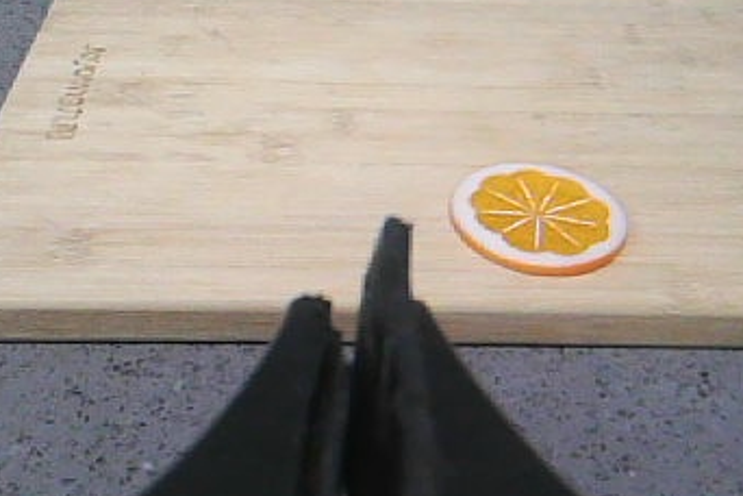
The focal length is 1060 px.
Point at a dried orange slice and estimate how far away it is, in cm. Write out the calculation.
Location: (533, 218)
Edge pixels: (449, 209), (626, 229)
Apparent span = √((626 − 449)² + (229 − 209)²) = 178 px
Real span ≈ 5.8 cm
Distance from the camera = focal length × real span ÷ apparent span = 1060 × 5.8 ÷ 178 = 34.5 cm
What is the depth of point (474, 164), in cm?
38.4
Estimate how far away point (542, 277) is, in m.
0.333
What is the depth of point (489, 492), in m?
0.079
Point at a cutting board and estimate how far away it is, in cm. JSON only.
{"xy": [209, 135], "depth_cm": 39.2}
